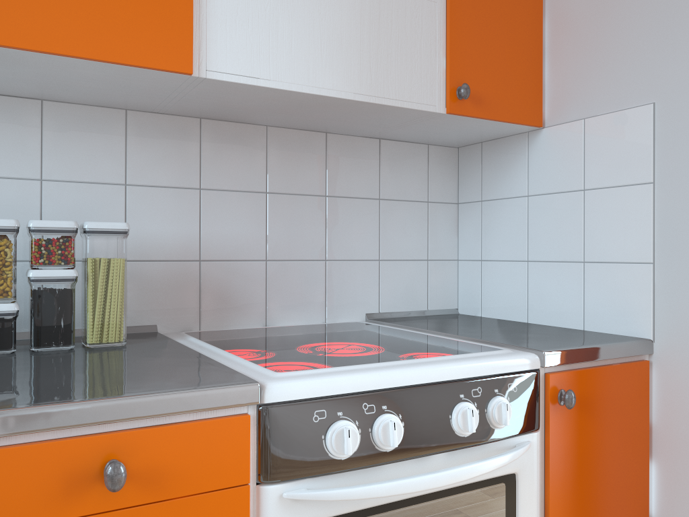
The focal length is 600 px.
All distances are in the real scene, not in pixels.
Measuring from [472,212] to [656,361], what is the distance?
715mm

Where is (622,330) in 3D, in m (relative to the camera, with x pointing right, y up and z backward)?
(0.72, -0.19, -1.45)

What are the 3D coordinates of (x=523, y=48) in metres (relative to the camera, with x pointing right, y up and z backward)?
(0.53, 0.55, -1.62)

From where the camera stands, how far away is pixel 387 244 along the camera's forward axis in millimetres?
1837

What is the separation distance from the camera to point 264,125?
164 cm

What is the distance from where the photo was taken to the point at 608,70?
1.49m

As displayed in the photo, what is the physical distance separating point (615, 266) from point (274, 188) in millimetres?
899

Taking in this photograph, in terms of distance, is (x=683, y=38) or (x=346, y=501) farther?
(x=683, y=38)

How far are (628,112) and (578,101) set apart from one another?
157 millimetres

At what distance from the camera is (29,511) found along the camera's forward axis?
76 centimetres

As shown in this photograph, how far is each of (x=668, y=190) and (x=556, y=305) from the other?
42 cm

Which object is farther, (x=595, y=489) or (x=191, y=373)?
(x=595, y=489)

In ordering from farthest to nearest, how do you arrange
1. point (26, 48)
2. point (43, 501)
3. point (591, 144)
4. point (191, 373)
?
point (591, 144) > point (26, 48) > point (191, 373) > point (43, 501)

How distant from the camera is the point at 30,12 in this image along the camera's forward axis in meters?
1.04

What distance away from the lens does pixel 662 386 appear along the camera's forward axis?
1.37 meters

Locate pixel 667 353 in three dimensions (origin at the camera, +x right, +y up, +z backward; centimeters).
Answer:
(78, -23, -136)

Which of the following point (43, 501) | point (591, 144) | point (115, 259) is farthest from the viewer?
point (591, 144)

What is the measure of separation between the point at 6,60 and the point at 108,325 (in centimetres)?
54

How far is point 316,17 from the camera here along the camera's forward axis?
1324 mm

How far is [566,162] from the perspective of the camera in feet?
5.23

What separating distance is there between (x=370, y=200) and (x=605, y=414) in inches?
33.9

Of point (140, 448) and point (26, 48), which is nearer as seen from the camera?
point (140, 448)

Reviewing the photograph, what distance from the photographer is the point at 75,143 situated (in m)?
1.40
